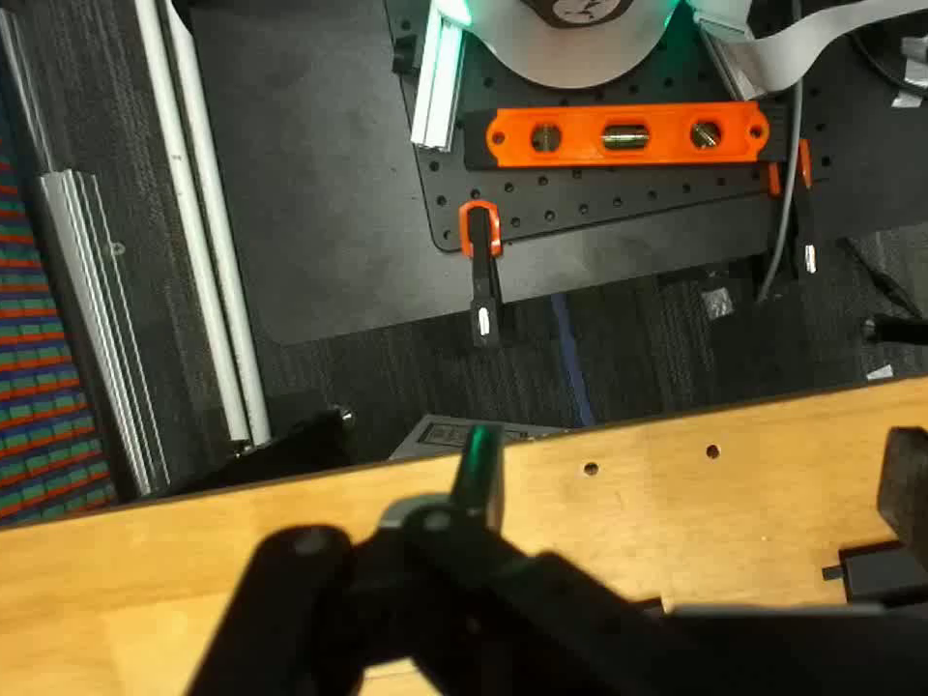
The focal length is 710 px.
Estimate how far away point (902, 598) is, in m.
0.457
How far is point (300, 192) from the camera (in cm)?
54.3
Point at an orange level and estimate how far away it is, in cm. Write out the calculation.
Location: (583, 137)
Edges: (486, 138), (770, 132)
Span in the image = √((770 − 486)² + (138 − 132)²) = 284 px
Actual span ≈ 20.4 cm
Depth = focal length × actual span ÷ span in the image = 710 × 20.4 ÷ 284 = 51.0 cm
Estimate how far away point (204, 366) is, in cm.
149.7
